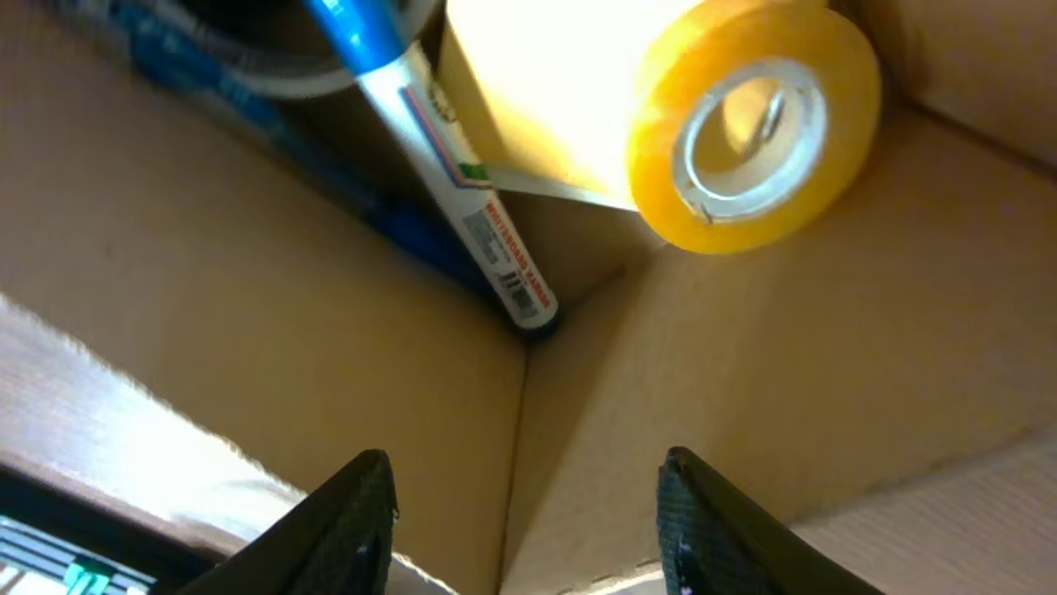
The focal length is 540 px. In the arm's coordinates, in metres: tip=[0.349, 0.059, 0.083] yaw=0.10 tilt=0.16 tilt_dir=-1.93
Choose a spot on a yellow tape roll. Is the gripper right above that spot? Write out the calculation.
Yellow tape roll: at (790, 47)
Spot straight below the gripper: (548, 226)
Error right in the image ≈ 0.058 m
Error up in the image ≈ 0.060 m
Image right, in the arm's axes = (cos(yaw), sin(yaw)) = (cos(0.10), sin(0.10)) = (0.995, 0.100)
Image up, in the arm's axes = (-sin(yaw), cos(yaw)) = (-0.100, 0.995)
Move = error right × image right + error up × image up = 0.058 × (0.995, 0.100) + 0.060 × (-0.100, 0.995) = (0.052, 0.066) m
Target = tip + move = (0.349, 0.059) + (0.052, 0.066) = (0.401, 0.125) m
Distance to move = √(0.052² + 0.066²) = 0.084 m
Lined up (within 0.02 m)? 0.084 ≥ 0.02, so no
